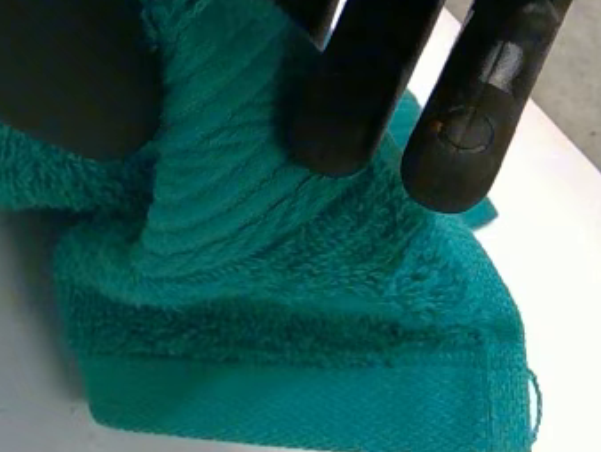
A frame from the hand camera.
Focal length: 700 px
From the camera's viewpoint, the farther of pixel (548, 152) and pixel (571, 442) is pixel (548, 152).
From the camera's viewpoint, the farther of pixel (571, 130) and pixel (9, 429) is pixel (571, 130).
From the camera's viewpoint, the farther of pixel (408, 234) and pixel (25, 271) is pixel (25, 271).
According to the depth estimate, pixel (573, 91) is 66.5 cm from the camera.
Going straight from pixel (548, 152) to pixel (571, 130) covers 9.2 cm.
